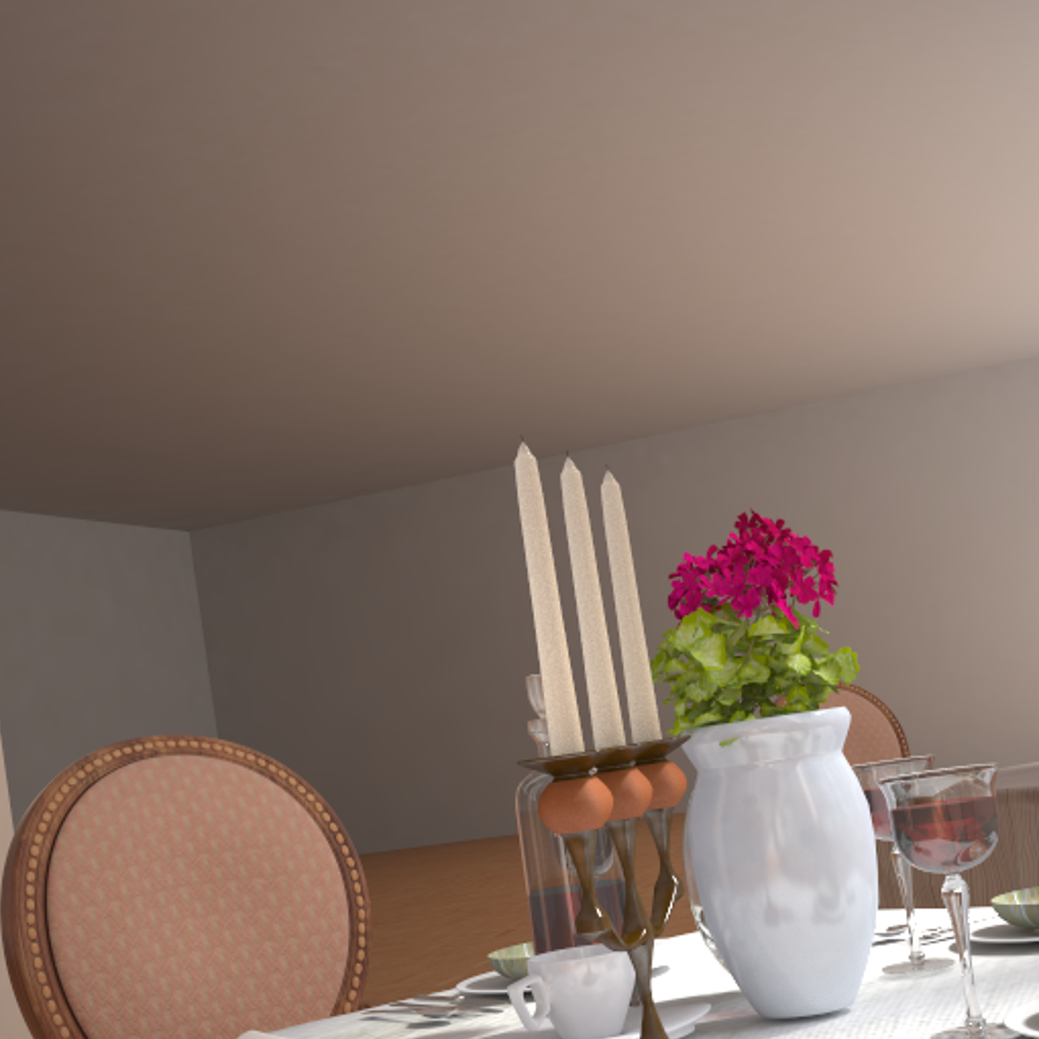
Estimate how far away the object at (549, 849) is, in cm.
114.1
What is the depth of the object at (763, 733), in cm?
107.0
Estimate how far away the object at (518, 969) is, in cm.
138.3
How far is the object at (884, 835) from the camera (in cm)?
117.3
